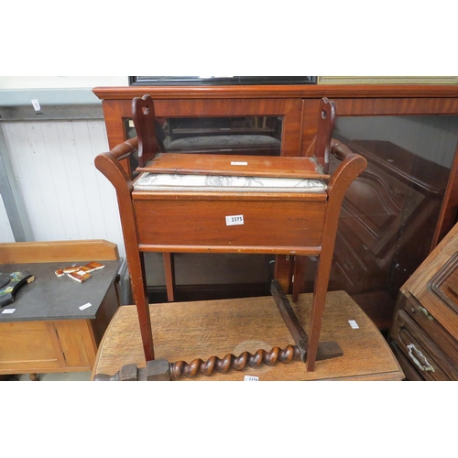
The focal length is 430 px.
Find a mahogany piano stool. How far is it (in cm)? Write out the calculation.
Position in the image: (216, 205)
Edge pixels: (117, 197), (337, 224)
Apparent size = √((337 − 117)² + (224 − 197)²) = 222 px
Physical size ≈ 50.5 cm
Depth = focal length × physical size / apparent size = 430 × 50.5 / 222 = 97.8 cm
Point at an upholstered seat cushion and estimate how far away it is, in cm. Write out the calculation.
Position in the image: (225, 184)
Edge pixels: (136, 180), (324, 186)
Apparent size = √((324 − 136)² + (186 − 180)²) = 188 px
Physical size ≈ 42.5 cm
Depth = focal length × physical size / apparent size = 430 × 42.5 / 188 = 97.2 cm
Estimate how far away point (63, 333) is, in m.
1.437
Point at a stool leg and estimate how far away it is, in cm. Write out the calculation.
Position in the image: (318, 308)
Edge pixels: (309, 371), (332, 244)
Apparent size = √((332 − 309)² + (371 − 244)²) = 129 px
Physical size ≈ 32.0 cm
Depth = focal length × physical size / apparent size = 430 × 32.0 / 129 = 106.7 cm
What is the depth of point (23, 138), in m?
1.590
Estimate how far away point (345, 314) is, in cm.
136.2
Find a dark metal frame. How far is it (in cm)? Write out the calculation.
Position in the image: (219, 80)
Edge pixels: (129, 81), (316, 80)
Apparent size = √((316 − 129)² + (81 − 80)²) = 187 px
Physical size ≈ 57.1 cm
Depth = focal length × physical size / apparent size = 430 × 57.1 / 187 = 131.3 cm
